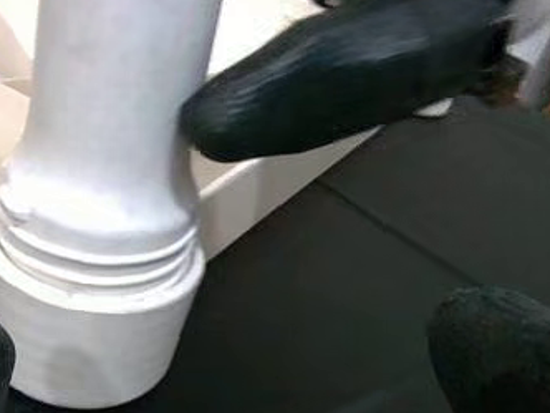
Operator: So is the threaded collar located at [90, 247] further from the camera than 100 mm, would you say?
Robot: yes
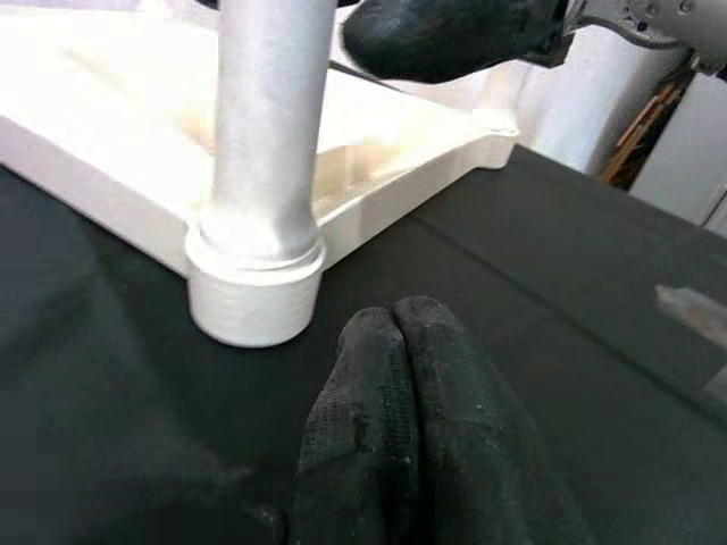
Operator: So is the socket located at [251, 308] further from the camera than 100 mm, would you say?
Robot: yes
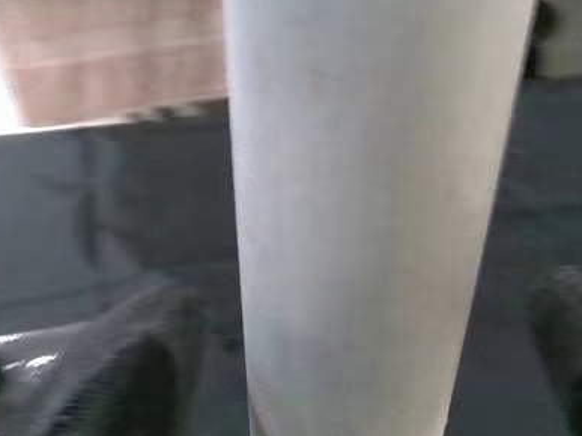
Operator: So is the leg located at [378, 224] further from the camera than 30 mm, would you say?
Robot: yes
